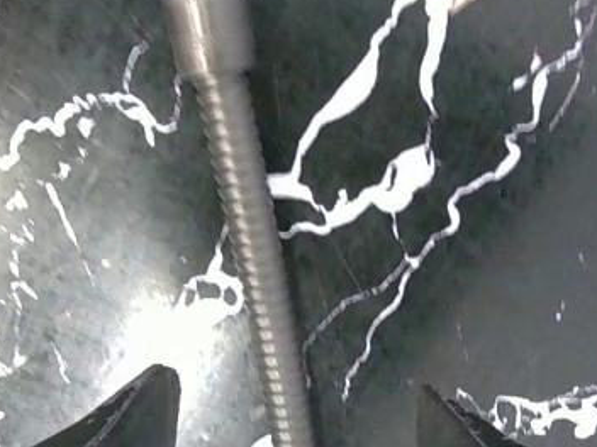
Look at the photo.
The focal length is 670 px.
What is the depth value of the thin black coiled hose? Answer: 0.17 meters
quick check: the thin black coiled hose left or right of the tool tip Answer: left
